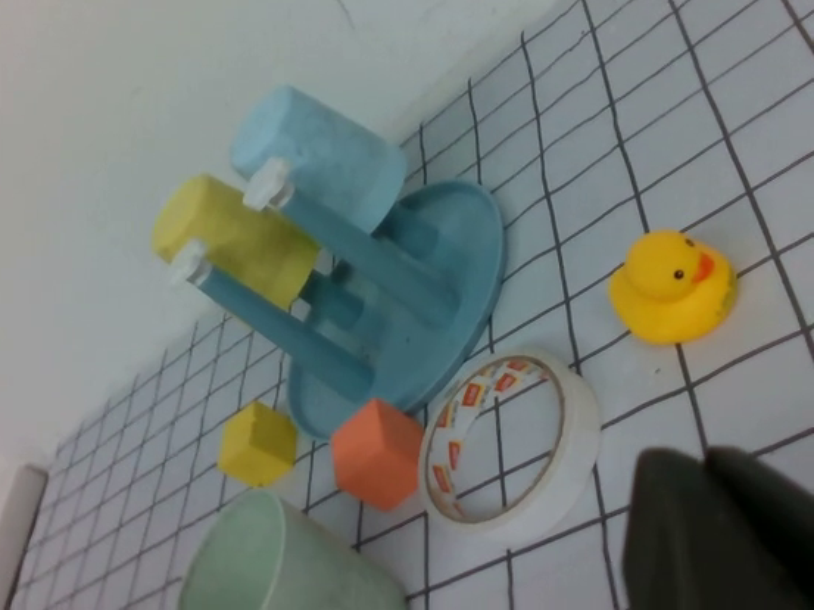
Operator: need width of the toy duck
[a] 3.7 cm [b] 6.9 cm
Robot: a
Operator: What's the distance to the toy duck from the camera position?
[a] 50.0 cm [b] 30.2 cm
Robot: b
